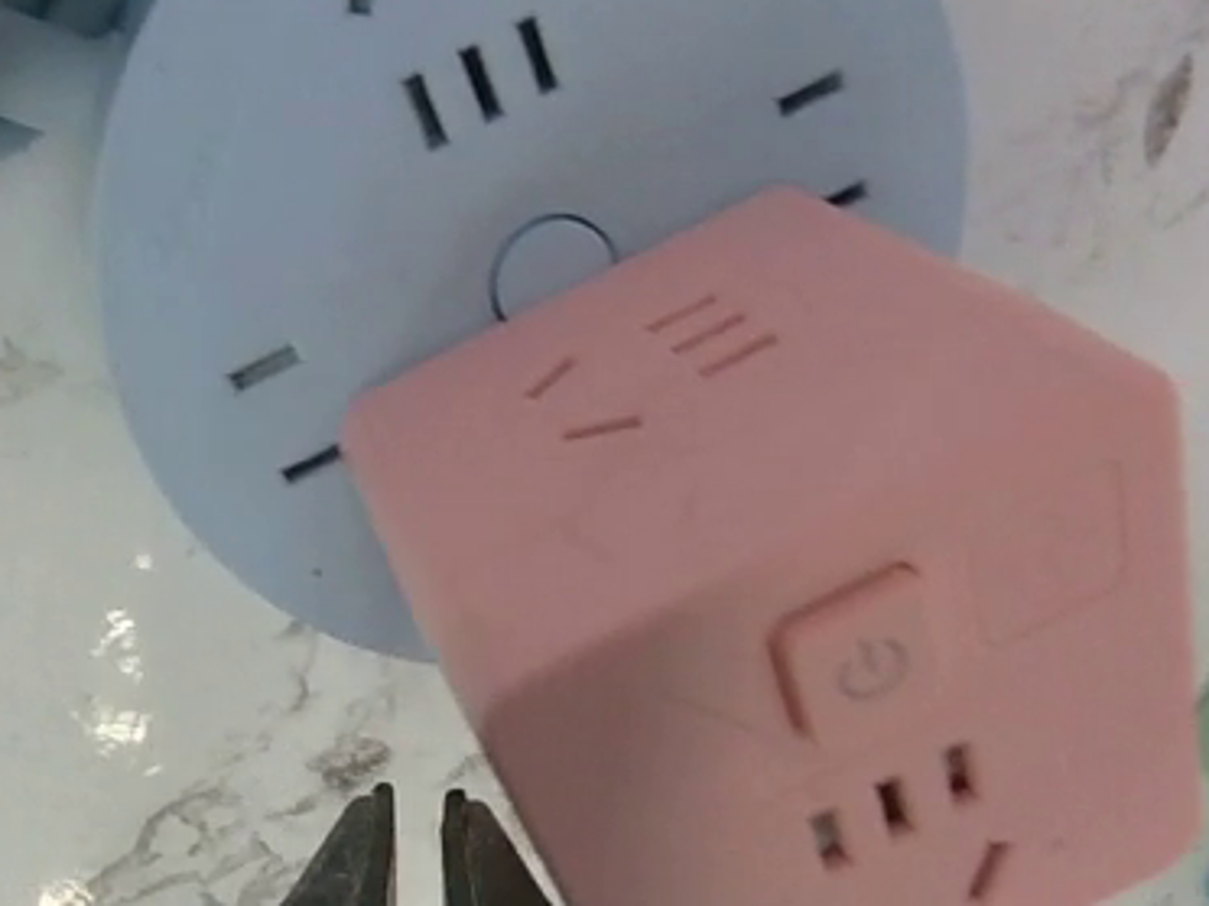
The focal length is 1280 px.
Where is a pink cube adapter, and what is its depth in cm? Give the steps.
Location: (781, 534)
Edge pixels: (499, 765), (1177, 421)
Apparent span = sqrt((1177 - 499)^2 + (765 - 421)^2) = 760 px
True span ≈ 5.7 cm
Depth = focal length * true span / apparent span = 1280 * 5.7 / 760 = 9.6 cm
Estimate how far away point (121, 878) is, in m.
0.21
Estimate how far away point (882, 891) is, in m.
0.11
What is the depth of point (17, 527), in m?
0.17
